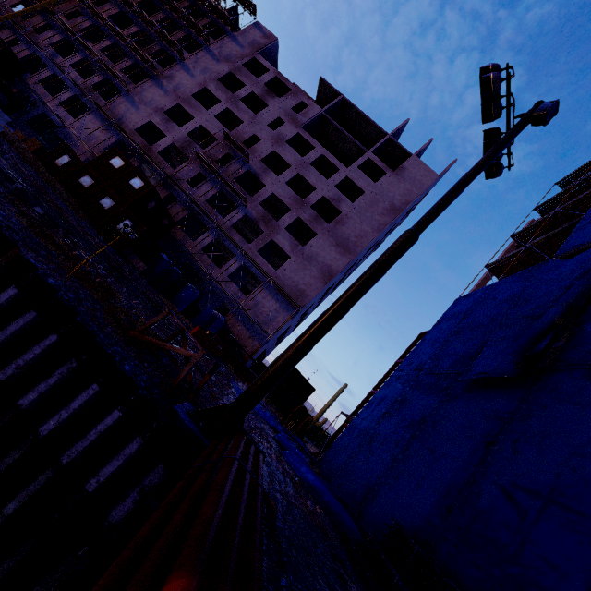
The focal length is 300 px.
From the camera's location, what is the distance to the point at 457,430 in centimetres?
1044

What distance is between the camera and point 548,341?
32.1 feet

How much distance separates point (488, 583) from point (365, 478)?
714cm

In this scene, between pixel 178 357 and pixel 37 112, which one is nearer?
pixel 178 357

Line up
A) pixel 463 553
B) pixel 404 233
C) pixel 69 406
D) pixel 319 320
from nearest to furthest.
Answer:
pixel 69 406 → pixel 319 320 → pixel 404 233 → pixel 463 553

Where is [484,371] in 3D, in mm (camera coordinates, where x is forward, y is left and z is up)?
(11055, -7065, -2850)

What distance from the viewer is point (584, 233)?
1463 cm

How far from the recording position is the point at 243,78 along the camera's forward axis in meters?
36.7

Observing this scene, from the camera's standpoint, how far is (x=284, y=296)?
29.7 m

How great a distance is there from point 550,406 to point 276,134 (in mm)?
35961

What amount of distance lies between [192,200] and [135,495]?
1207 inches

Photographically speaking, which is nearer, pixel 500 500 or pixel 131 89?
pixel 500 500

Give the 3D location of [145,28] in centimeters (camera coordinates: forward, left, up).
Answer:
(3734, 1896, 3378)

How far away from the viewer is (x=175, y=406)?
468 centimetres

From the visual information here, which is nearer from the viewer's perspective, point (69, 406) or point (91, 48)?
point (69, 406)

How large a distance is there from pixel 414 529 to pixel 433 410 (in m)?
5.26

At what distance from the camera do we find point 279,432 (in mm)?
14461

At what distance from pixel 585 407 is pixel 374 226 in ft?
90.8

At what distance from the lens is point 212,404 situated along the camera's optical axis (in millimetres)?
7750

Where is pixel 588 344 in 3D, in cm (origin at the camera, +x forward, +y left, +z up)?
(880, -874, -147)

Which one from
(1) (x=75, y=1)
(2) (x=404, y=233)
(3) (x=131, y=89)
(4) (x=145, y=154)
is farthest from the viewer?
(1) (x=75, y=1)

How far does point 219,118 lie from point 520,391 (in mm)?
44047

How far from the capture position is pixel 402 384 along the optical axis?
17844 millimetres
